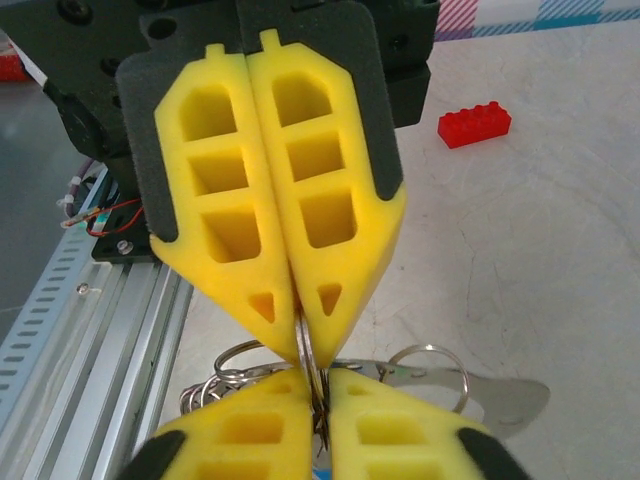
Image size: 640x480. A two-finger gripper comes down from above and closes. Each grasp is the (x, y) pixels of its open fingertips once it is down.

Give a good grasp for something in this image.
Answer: [[437, 121], [464, 149]]

